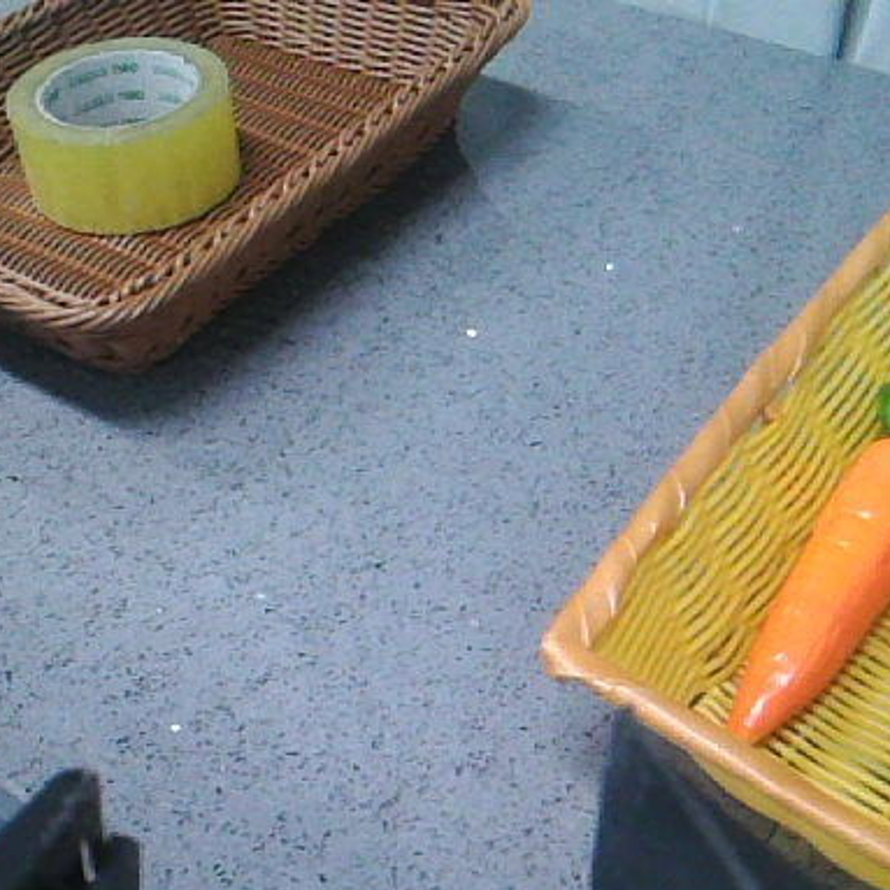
<question>Within the frame, could more equal-width items be lined up side by side to the right of the toy carrot than to its left?</question>
<answer>No.</answer>
<question>If a conveyor moved the toy carrot sideways until it reached the gripper, would it carry the toy carrot right or left in the camera image?</question>
<answer>Left.</answer>
